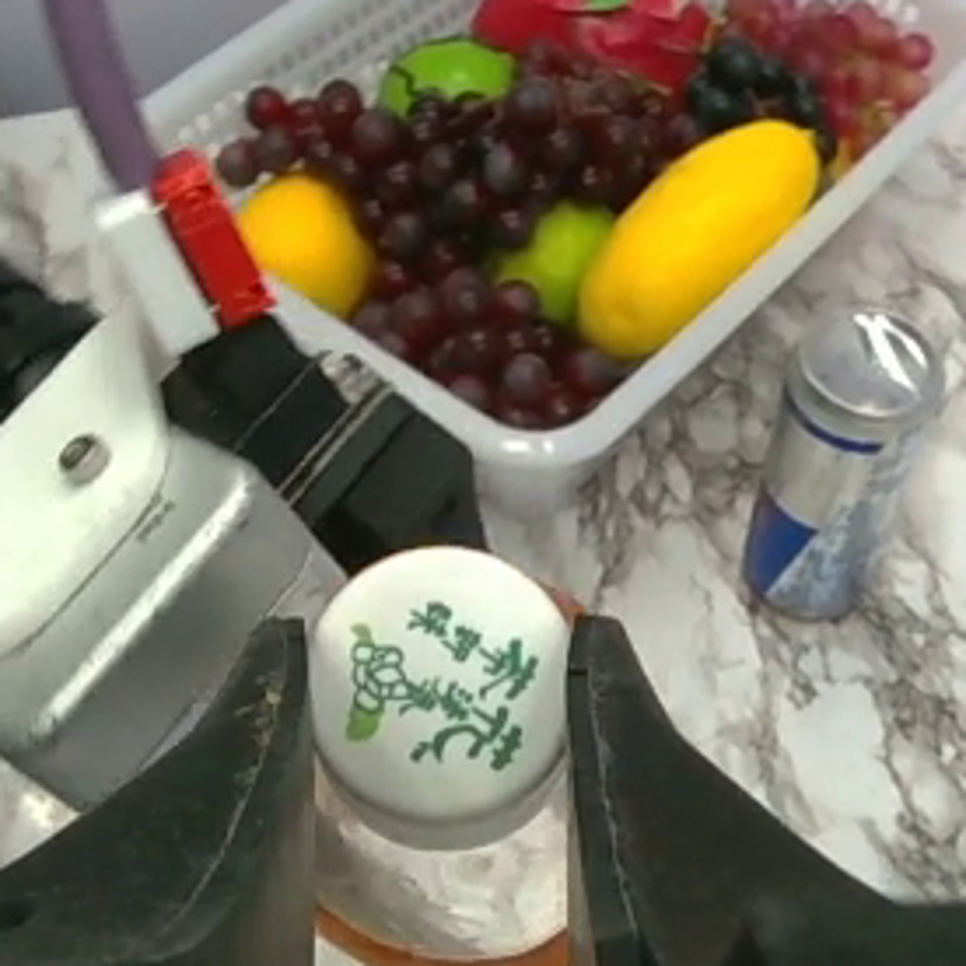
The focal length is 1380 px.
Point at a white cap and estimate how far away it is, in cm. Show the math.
Pixel: (442, 649)
Edges: (432, 848), (443, 548)
Size in pixels = √((443 - 432)² + (848 - 548)²) = 300 px
Physical size ≈ 3.0 cm
Distance from the camera = focal length × physical size / size in pixels = 1380 × 3.0 / 300 = 13.8 cm
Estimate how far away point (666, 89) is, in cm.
64.6
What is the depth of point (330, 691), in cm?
13.1
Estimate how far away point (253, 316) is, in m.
0.16
